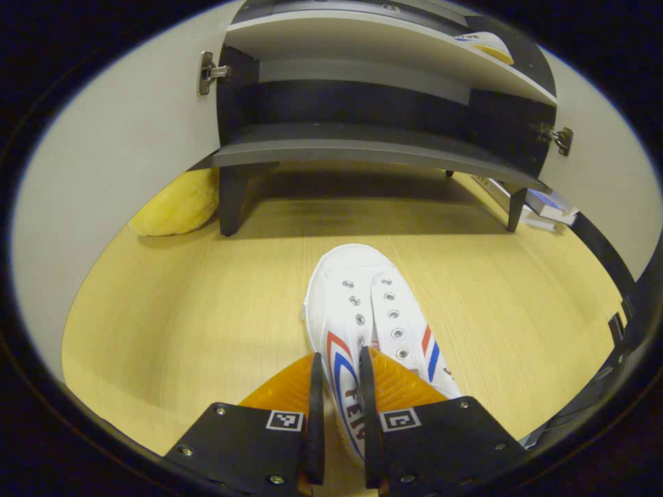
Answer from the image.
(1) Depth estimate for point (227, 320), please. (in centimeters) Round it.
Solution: 19 cm.
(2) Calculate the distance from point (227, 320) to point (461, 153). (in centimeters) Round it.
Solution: 37 cm.
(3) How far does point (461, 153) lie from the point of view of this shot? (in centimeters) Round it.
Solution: 24 cm.
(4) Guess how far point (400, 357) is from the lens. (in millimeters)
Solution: 131 mm.
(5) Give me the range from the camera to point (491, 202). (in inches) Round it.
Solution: 16 in.
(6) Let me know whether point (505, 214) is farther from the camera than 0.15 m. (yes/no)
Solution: Yes.
